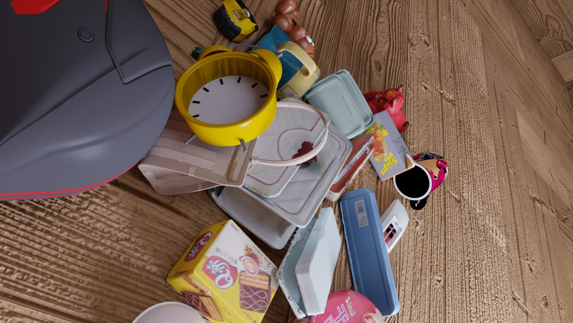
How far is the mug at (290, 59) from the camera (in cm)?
65.6
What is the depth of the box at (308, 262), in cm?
56.8
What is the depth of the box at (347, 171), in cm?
73.9
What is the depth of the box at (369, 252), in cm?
68.7
